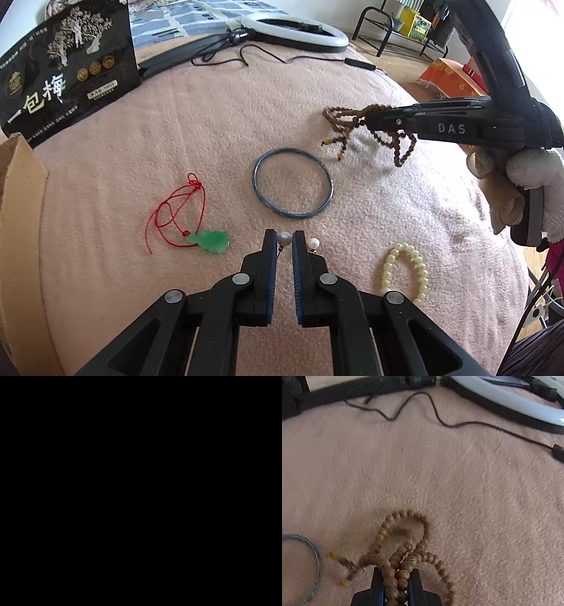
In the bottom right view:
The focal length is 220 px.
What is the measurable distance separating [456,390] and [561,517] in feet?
0.742

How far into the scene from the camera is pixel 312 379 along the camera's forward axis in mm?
352

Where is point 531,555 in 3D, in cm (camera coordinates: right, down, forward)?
(9.2, 5.0, 15.8)

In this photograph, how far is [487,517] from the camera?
0.586 ft

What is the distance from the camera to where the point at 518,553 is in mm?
159

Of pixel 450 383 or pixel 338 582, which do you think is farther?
pixel 450 383

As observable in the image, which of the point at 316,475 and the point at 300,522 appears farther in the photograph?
the point at 316,475

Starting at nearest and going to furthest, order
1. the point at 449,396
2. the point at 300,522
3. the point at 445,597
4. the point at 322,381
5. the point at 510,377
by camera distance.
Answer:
the point at 445,597 < the point at 300,522 < the point at 449,396 < the point at 322,381 < the point at 510,377

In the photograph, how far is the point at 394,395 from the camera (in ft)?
0.975

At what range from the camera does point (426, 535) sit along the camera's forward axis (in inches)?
6.46

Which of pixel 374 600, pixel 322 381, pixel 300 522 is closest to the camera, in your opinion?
pixel 374 600

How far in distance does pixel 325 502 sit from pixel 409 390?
219 mm

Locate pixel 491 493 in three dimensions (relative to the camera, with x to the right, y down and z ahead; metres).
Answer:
(0.063, 0.002, 0.194)

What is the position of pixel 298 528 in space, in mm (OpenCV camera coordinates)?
(-109, 31, 167)

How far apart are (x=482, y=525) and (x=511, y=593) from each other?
0.061 metres

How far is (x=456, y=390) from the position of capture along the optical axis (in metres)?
0.301

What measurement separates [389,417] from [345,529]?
6.25 inches

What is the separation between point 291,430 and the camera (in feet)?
0.840

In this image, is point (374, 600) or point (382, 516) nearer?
point (374, 600)

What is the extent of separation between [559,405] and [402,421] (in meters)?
0.291

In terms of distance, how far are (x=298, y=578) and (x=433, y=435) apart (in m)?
0.198

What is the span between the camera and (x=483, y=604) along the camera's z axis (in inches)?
5.32

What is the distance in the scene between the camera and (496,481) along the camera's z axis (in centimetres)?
20.3
